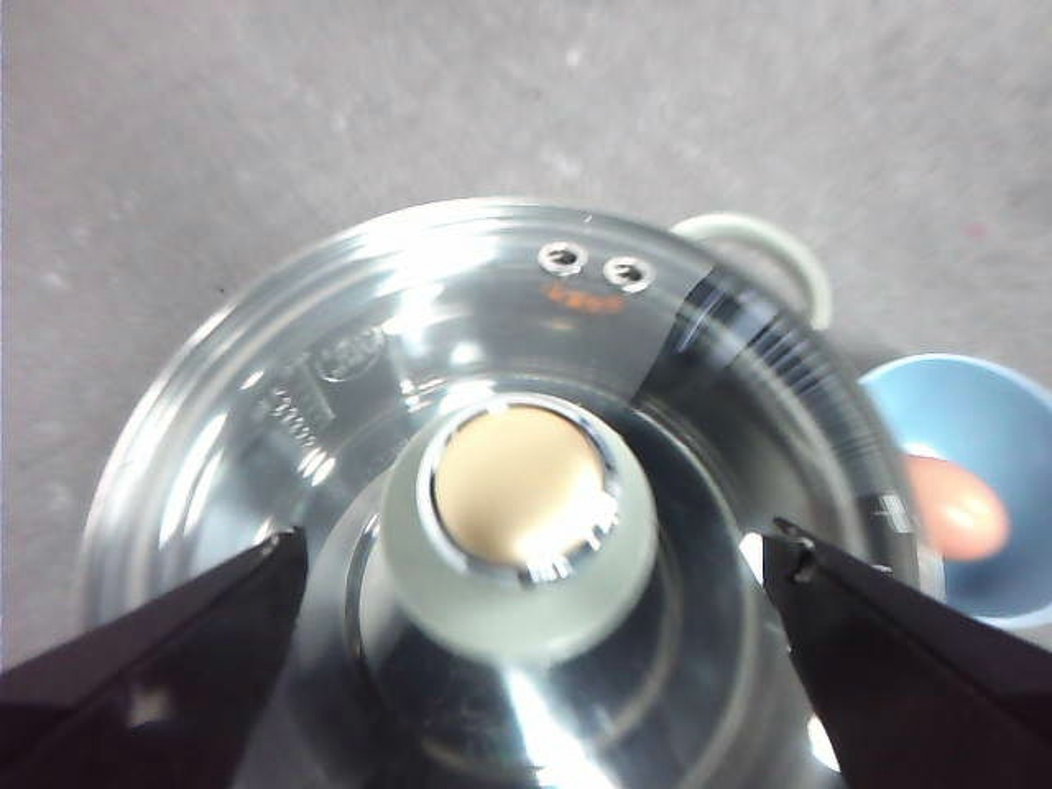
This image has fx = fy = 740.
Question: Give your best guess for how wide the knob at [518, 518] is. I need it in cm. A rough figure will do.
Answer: About 4 cm across.

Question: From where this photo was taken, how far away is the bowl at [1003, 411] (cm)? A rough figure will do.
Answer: Close to 34 cm.

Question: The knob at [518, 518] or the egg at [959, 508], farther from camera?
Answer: The more distant is the egg.

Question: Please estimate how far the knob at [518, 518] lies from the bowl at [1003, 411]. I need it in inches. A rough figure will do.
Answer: 11 in or so.

